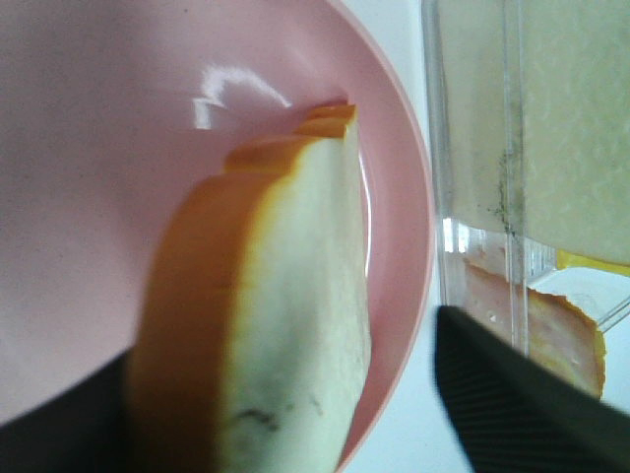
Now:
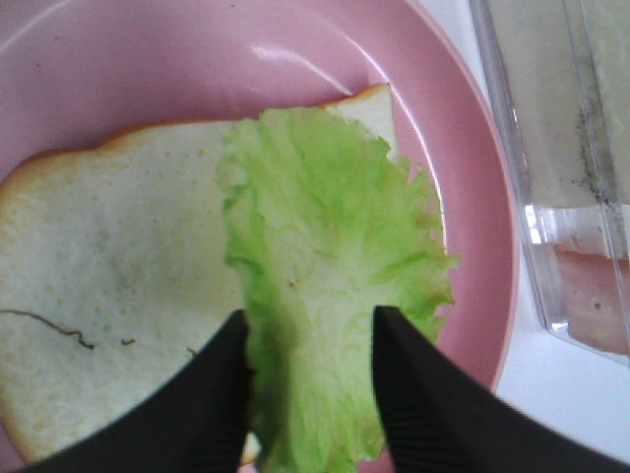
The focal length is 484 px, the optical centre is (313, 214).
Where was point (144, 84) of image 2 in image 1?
[86, 88]
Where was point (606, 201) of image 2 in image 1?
[513, 233]
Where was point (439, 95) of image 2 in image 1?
[381, 121]
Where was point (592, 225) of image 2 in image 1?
[498, 250]
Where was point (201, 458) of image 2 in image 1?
on the gripper
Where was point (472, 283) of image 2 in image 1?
[389, 293]
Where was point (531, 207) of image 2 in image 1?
[449, 220]
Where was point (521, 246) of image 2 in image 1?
[436, 255]
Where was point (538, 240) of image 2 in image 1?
[451, 250]
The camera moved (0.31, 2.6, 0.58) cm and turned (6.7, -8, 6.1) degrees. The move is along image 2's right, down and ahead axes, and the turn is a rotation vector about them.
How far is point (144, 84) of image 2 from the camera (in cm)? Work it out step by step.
Same point in image 1: (86, 88)
Lens distortion: small
Corrected for the turn = (86, 88) rotated by (-6.7, 8, -6.1) degrees = (159, 171)
Parallax in y = 171 - 84 = 87 px
Pixels from centre = 171 - 214 = -43 px
Depth = (focal length · move down - pixels from centre · move ahead) / parallax = (484 · 2.6 - (-43) · 0.58) / 87 = (1258.4 - (-24.94)) / 87 = 1283.34 / 87 = 14.8 cm
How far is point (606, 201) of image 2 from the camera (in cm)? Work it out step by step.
Same point in image 1: (513, 233)
Lens distortion: small
Corrected for the turn = (513, 233) rotated by (-6.7, 8, -6.1) degrees = (604, 267)
Parallax in y = 267 - 201 = 66 px
Pixels from centre = 267 - 214 = 53 px
Depth = (focal length · move down - pixels from centre · move ahead) / parallax = (484 · 2.6 - 53 · 0.58) / 66 = (1258.4 - 30.74) / 66 = 1227.66 / 66 = 18.6 cm
